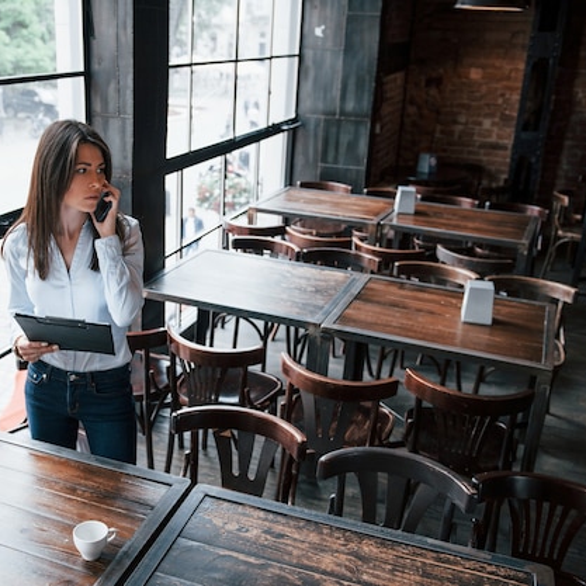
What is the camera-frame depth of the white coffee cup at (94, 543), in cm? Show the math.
Edge pixels: (71, 534), (117, 534)
Physical size across the line of sight ≈ 11.2 cm
Size in the image = 117 - 71 = 46 px
Focal length ≈ 740 px
Depth = focal length · physical size / size in the image = 740 · 11.2 / 46 = 180.2 cm
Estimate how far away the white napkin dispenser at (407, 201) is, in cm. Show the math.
Edge pixels: (405, 186), (405, 214)
Physical size across the line of sight ≈ 20.5 cm
Size in the image = 214 - 186 = 28 px
Depth = focal length · physical size / size in the image = 740 · 20.5 / 28 = 541.8 cm
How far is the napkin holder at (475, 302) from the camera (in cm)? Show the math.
Edge pixels: (477, 279), (477, 325)
Physical size across the line of sight ≈ 21.8 cm
Size in the image = 325 - 279 = 46 px
Depth = focal length · physical size / size in the image = 740 · 21.8 / 46 = 350.7 cm
